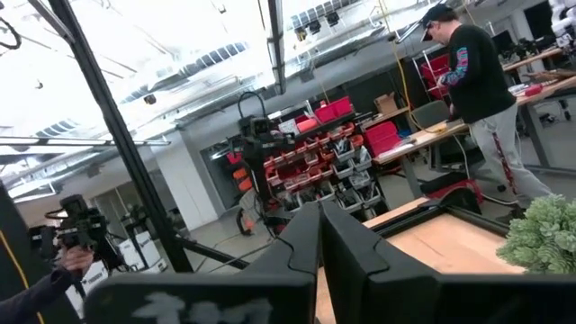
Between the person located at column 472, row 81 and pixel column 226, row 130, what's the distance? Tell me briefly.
Straight line: 4.20 meters.
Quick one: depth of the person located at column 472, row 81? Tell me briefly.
It's roughly 1.92 meters from the lens.
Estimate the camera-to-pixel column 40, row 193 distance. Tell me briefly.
Depth: 4.71 meters.
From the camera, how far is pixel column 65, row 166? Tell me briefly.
Estimated at 4.77 meters.
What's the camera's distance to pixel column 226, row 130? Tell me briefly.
5.38 meters from the camera.
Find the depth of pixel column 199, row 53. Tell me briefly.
It's about 4.19 meters away.
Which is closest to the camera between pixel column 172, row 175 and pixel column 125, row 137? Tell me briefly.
Pixel column 125, row 137, I think.
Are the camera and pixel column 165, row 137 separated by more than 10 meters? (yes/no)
no
